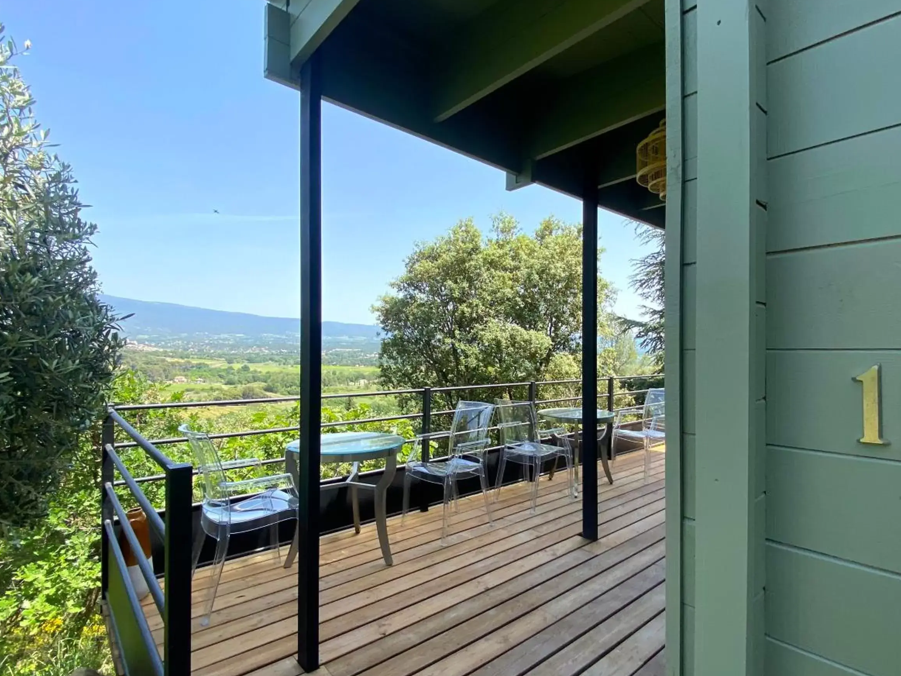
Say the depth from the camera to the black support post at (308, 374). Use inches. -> 103.5 in
